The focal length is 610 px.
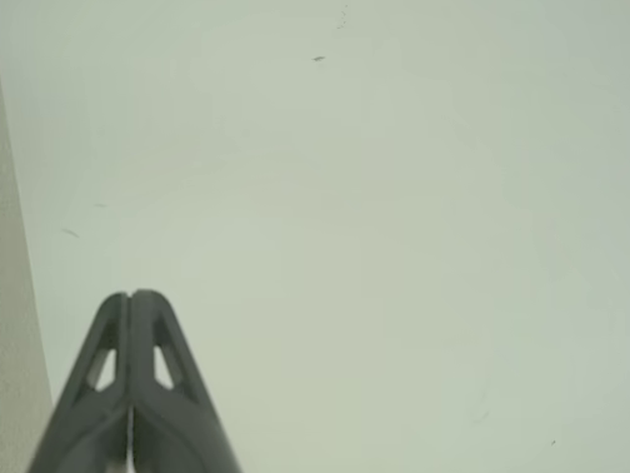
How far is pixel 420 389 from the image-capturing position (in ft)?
1.672

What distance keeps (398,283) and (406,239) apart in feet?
0.111

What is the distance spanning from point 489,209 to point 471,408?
157 millimetres

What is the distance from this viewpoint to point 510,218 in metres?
0.482

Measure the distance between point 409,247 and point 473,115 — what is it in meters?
0.096

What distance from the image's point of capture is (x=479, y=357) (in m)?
0.506

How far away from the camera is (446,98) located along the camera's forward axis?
1.495 feet

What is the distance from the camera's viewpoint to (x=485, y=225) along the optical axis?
47.9cm

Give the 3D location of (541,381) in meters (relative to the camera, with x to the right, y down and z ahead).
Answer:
(0.167, 0.111, 0.521)

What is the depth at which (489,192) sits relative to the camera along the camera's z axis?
1.555 feet

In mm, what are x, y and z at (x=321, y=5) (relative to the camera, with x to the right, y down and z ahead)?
(2, -154, 438)

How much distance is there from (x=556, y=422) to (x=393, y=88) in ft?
0.956

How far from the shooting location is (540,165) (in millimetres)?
479

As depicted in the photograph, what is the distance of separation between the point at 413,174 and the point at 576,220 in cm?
12.2

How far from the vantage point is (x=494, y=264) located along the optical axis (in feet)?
1.605

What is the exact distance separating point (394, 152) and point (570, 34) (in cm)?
12.9

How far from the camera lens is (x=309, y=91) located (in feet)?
1.460

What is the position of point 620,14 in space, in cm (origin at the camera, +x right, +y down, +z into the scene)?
(18.8, -14.0, 46.8)
